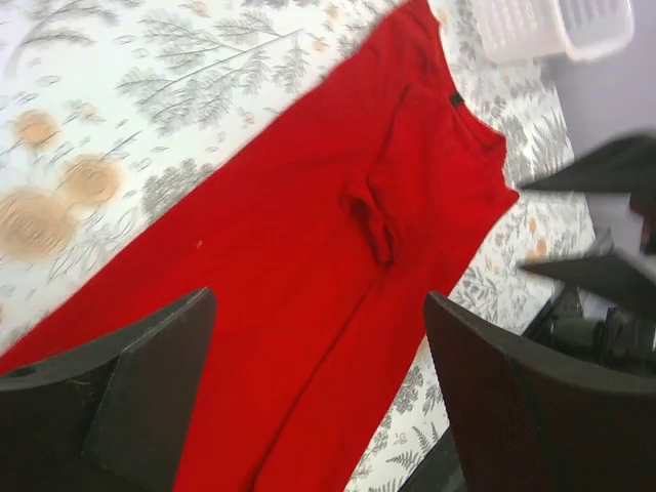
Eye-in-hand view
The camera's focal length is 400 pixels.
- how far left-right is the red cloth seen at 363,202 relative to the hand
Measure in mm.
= right: 39
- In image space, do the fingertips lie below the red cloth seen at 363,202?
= yes
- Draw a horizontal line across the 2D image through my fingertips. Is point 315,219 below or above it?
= above
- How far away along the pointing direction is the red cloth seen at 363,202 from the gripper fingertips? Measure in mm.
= 181
